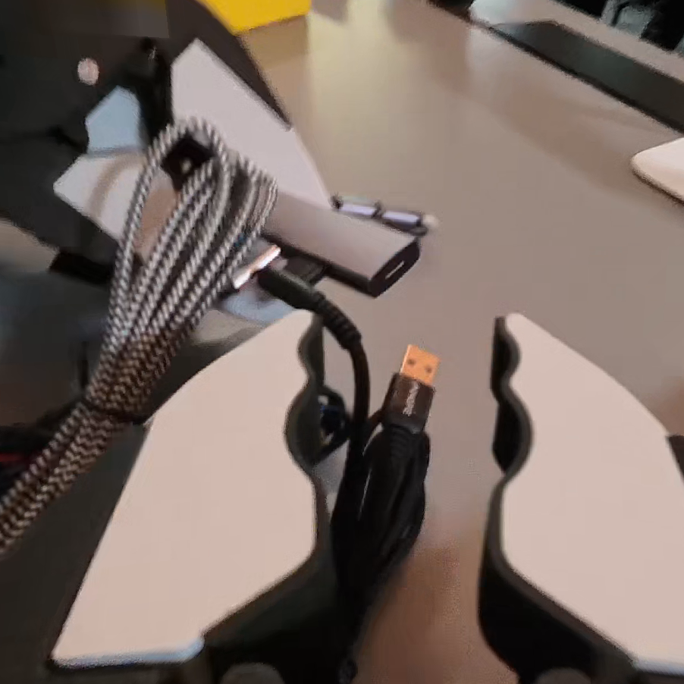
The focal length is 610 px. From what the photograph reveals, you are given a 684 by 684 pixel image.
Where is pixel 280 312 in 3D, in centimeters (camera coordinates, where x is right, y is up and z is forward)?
(-1.9, 0.9, 21.9)

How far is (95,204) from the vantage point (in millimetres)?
200

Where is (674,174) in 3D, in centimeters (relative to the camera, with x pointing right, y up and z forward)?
(24.0, 11.8, 41.3)

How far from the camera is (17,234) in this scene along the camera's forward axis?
321 mm

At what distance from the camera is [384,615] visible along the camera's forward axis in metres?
0.188

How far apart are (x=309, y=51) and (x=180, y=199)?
421mm

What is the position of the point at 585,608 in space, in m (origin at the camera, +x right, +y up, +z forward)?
(0.028, -0.030, 0.065)

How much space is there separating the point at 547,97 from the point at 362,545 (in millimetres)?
461

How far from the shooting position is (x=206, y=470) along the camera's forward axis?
3.48 inches

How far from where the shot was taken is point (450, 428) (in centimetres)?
24.4

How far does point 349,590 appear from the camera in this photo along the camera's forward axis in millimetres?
173

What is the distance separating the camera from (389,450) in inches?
6.86

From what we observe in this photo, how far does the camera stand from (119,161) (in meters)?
0.203

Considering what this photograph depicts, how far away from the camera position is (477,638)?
184mm
